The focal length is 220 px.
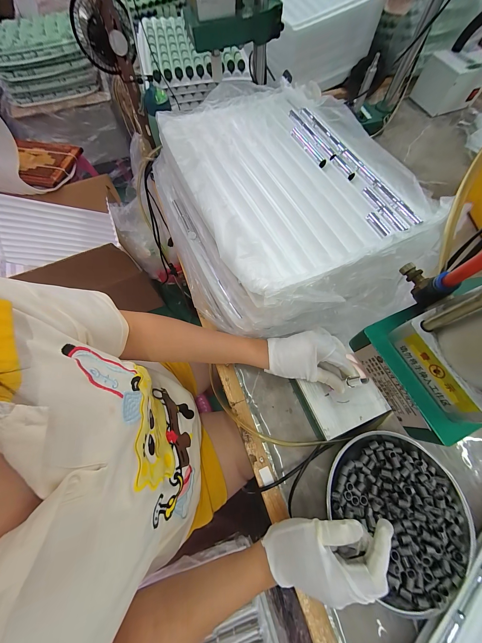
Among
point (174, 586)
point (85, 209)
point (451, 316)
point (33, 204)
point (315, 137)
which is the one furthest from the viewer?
point (85, 209)

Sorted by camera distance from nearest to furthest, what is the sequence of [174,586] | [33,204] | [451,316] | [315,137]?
1. [451,316]
2. [174,586]
3. [315,137]
4. [33,204]

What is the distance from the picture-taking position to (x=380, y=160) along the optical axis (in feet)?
1.276

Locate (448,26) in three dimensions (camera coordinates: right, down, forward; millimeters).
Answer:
(613, -872, 663)

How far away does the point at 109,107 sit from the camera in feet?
4.032

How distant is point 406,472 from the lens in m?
0.337

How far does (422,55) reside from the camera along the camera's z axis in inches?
27.65

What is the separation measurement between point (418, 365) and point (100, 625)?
1.081 ft

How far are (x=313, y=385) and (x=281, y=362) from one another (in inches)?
3.06

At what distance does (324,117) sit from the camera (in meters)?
0.445

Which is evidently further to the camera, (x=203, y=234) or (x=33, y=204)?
(x=33, y=204)

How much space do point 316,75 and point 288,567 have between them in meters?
1.188

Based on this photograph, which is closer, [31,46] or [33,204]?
[33,204]

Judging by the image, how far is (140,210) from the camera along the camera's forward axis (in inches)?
29.70

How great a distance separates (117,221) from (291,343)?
769 mm

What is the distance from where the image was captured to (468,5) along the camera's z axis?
61.7cm

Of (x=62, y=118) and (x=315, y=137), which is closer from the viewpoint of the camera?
(x=315, y=137)

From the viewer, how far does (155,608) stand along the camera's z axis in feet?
0.912

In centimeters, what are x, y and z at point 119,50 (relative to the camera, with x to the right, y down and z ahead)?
(-27.3, -60.7, 50.3)

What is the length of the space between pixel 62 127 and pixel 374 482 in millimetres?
1996

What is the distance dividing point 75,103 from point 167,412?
1.731 meters

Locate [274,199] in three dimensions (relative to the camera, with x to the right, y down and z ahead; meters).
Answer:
(0.053, -0.192, 0.354)

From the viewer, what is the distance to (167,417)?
38.0 cm
